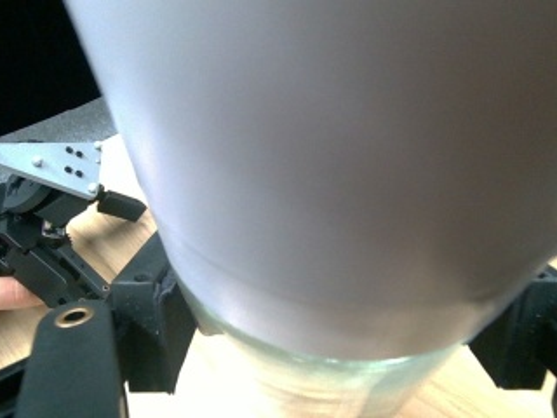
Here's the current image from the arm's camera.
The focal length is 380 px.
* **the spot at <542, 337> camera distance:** 3 in
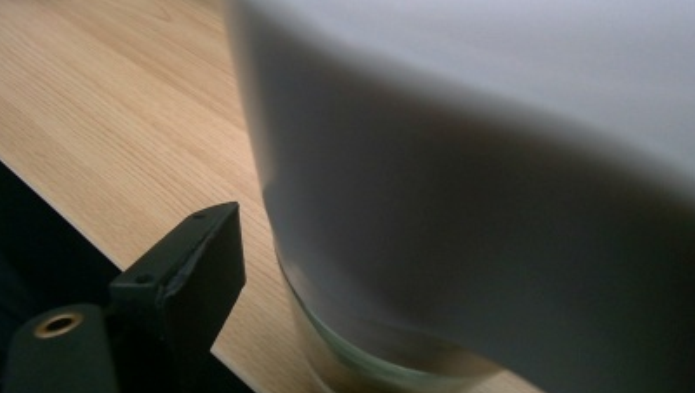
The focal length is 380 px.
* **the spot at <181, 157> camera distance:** 7 in
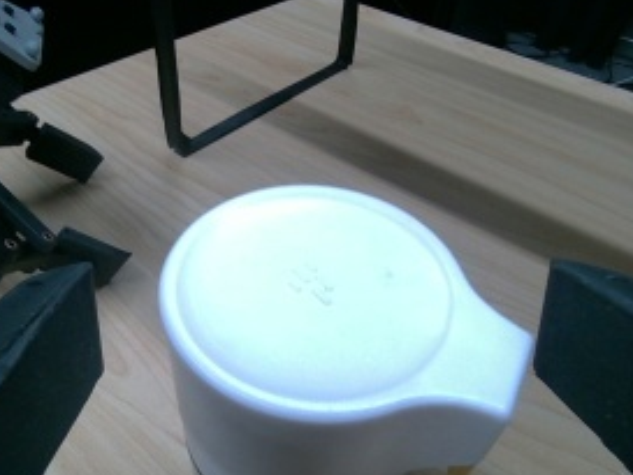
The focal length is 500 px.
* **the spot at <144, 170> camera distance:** 13 in
